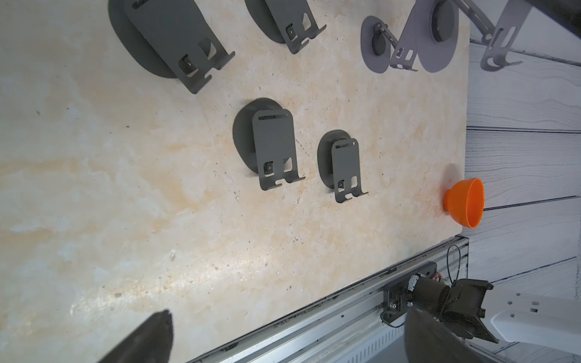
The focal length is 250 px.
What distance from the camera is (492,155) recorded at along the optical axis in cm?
66.3

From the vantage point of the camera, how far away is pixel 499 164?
65.5 centimetres

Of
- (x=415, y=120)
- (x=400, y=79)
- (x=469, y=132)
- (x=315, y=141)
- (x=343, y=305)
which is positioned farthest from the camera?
(x=469, y=132)

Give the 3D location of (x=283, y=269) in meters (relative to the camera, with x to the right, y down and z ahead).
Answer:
(-0.010, 0.110, 0.334)

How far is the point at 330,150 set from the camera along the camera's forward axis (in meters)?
0.371

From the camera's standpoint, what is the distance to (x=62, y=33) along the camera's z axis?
0.185 meters

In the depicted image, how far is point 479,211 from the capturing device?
610mm

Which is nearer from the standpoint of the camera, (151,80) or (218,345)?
(151,80)

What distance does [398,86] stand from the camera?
0.469m

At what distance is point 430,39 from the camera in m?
0.245

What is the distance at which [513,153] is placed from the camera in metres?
0.634

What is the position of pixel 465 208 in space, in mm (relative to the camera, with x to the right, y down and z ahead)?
(387, 56, 567)

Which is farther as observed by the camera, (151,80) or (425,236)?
(425,236)

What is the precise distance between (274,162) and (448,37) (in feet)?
0.707

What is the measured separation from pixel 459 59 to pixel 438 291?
1.701 feet

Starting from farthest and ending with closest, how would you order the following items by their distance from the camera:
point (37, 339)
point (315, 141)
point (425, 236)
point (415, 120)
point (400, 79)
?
1. point (425, 236)
2. point (415, 120)
3. point (400, 79)
4. point (315, 141)
5. point (37, 339)

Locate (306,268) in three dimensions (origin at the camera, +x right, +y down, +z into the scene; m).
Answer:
(0.022, 0.117, 0.359)

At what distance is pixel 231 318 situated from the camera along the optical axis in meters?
0.292

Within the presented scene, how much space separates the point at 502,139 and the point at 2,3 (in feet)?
2.873

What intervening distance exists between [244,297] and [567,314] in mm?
415

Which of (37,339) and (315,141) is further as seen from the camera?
(315,141)

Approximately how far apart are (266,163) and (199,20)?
150mm

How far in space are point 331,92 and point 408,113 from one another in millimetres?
212
